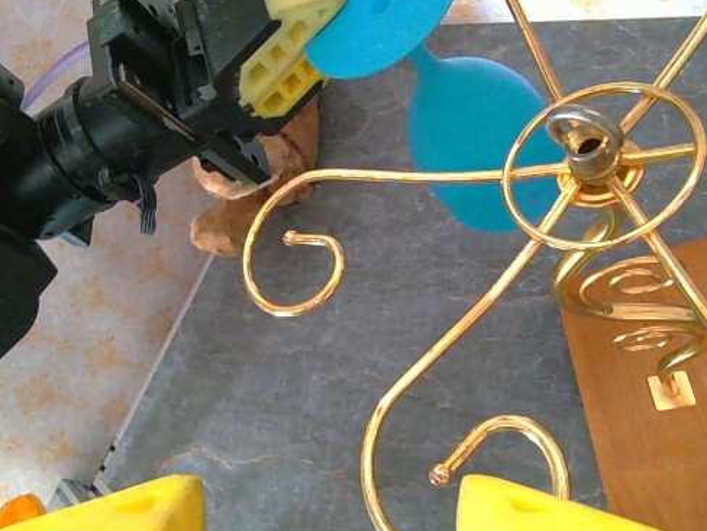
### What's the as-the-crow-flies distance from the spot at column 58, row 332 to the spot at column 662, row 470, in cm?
Just about 67.7 cm.

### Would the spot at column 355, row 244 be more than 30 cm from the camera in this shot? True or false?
True

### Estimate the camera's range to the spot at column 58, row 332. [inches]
The depth is 28.0 in.

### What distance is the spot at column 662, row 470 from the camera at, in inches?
Its depth is about 15.3 in.

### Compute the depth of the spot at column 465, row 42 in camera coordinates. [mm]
Somewhere near 670 mm.

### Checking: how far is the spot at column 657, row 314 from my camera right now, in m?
It's roughly 0.279 m from the lens.

